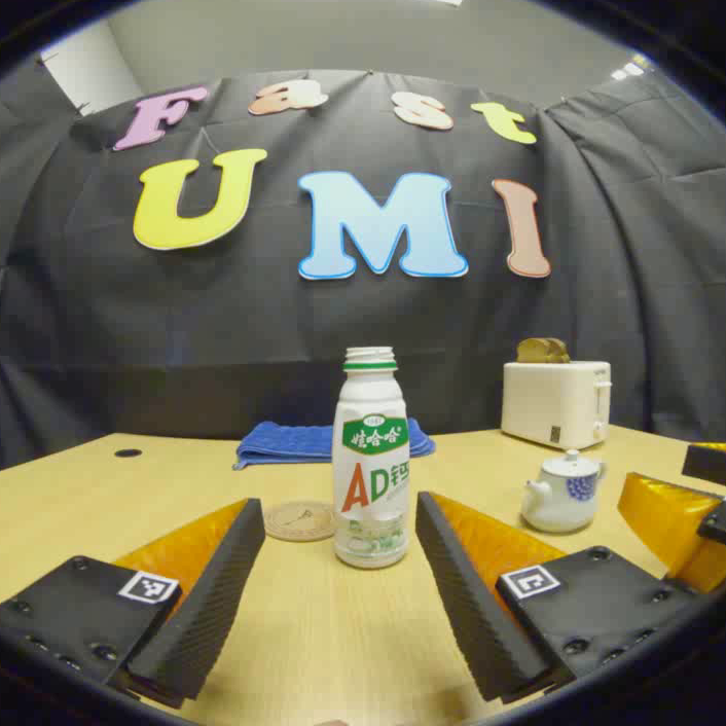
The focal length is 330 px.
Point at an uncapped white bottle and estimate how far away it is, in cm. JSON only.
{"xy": [373, 462], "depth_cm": 22.6}
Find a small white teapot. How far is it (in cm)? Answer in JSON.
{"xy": [564, 493], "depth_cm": 22.2}
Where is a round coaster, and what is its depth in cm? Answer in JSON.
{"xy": [301, 521], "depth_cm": 33.4}
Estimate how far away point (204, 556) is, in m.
0.090
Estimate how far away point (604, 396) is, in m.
0.438
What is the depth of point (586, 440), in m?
0.436
